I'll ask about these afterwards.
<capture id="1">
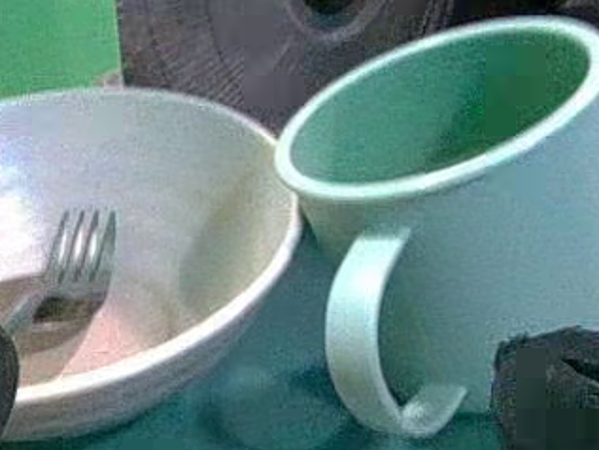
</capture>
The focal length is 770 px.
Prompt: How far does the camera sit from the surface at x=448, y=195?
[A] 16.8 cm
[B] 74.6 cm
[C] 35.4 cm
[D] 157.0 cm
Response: [A] 16.8 cm

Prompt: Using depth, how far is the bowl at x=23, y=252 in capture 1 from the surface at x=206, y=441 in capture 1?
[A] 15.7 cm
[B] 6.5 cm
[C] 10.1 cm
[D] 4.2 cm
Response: [C] 10.1 cm

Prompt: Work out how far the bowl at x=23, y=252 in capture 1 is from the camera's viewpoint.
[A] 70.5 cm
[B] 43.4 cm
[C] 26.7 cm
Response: [C] 26.7 cm

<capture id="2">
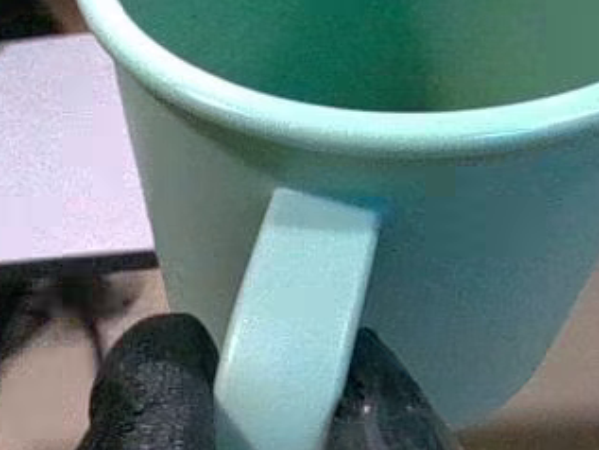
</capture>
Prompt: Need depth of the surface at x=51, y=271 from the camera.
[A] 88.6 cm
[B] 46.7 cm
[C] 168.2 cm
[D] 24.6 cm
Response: [B] 46.7 cm

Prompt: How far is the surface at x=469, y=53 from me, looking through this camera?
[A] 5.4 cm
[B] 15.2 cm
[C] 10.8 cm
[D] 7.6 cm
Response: [B] 15.2 cm

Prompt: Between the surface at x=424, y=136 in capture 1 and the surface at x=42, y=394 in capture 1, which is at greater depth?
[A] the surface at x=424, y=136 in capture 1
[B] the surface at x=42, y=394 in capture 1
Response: [A] the surface at x=424, y=136 in capture 1

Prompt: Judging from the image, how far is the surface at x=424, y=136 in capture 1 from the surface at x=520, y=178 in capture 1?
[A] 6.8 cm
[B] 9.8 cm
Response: [A] 6.8 cm

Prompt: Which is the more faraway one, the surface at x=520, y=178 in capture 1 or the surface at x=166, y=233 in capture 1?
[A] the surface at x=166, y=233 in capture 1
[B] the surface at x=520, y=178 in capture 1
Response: [A] the surface at x=166, y=233 in capture 1

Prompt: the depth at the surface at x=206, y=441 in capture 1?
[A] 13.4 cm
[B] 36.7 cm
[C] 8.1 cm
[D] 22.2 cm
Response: [D] 22.2 cm

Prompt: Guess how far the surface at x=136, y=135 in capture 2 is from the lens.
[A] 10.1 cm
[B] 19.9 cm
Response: [A] 10.1 cm

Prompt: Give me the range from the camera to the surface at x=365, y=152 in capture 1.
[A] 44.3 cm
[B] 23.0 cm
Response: [B] 23.0 cm

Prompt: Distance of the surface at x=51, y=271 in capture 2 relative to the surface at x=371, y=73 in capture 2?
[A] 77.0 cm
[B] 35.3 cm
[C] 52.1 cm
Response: [B] 35.3 cm

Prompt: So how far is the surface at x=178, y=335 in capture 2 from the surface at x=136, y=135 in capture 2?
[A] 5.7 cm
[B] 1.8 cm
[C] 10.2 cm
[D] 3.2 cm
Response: [D] 3.2 cm

